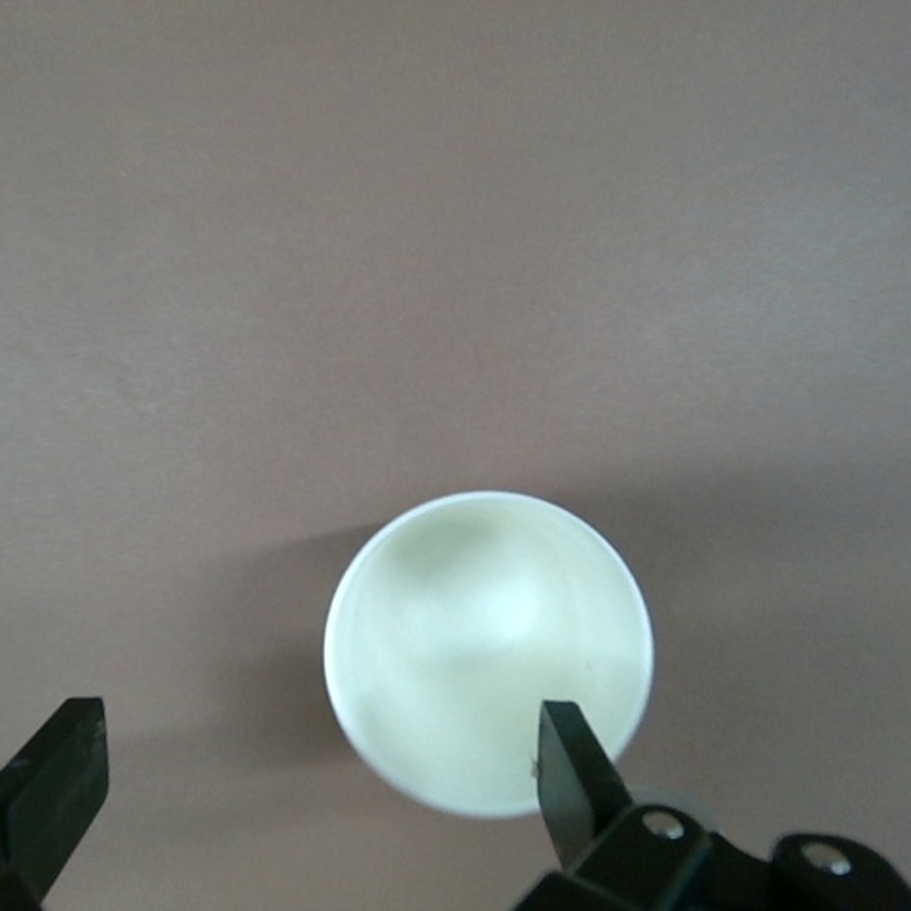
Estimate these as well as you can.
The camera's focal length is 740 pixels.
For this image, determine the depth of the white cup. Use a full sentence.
Along the camera's viewing axis, the white cup is 25.4 centimeters out.
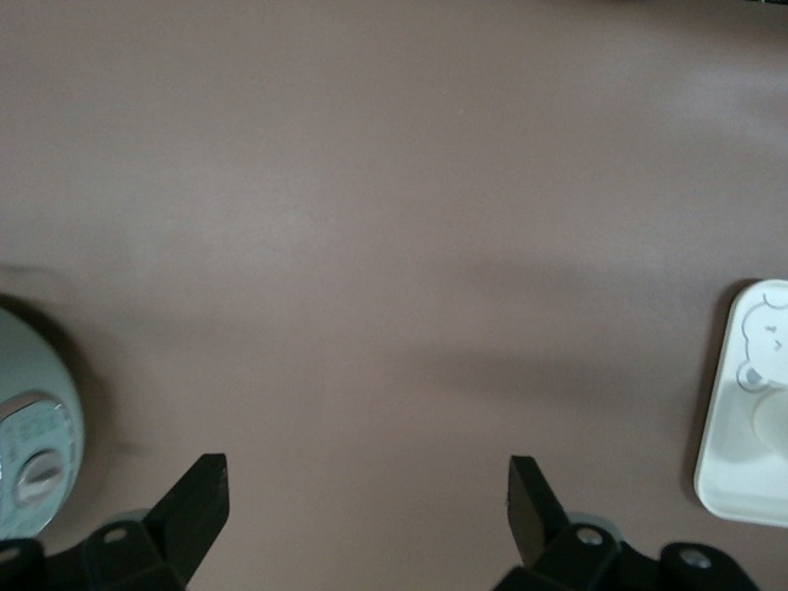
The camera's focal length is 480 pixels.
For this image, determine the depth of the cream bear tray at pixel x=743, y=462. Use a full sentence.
Along the camera's viewing axis, the cream bear tray is 43.7 centimeters out.
